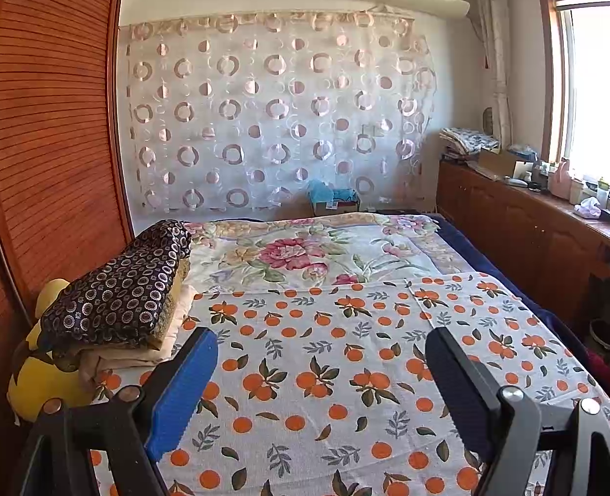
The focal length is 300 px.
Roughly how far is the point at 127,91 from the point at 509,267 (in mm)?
2657

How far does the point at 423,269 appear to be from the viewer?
106.1cm

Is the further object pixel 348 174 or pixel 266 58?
pixel 348 174

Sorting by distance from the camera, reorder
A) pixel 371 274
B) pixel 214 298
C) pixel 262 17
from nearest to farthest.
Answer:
pixel 214 298
pixel 371 274
pixel 262 17

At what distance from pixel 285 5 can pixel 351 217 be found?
1.50 metres

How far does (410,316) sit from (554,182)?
1.60 metres

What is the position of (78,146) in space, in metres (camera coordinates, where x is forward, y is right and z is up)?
(0.763, -0.756, 0.336)

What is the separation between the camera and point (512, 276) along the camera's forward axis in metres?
1.40

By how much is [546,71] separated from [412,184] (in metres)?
1.34

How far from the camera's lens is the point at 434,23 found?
1.64 m

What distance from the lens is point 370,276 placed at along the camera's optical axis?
1.03m

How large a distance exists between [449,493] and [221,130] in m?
2.07

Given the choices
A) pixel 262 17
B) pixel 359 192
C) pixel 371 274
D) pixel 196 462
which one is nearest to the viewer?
pixel 196 462

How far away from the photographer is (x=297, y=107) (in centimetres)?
185.9

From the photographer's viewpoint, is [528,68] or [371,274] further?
[528,68]

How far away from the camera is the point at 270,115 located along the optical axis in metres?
1.86

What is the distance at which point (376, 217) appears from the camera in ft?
4.96

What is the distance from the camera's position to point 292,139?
6.398 feet

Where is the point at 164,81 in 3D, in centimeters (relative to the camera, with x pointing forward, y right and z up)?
(165.2, -94.5, 109.9)

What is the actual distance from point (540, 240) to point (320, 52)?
1.73 m

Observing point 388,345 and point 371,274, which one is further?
point 371,274

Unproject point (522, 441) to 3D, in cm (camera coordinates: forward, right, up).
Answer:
(4.6, 4.9, -4.4)

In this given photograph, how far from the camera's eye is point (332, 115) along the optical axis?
1.91 metres
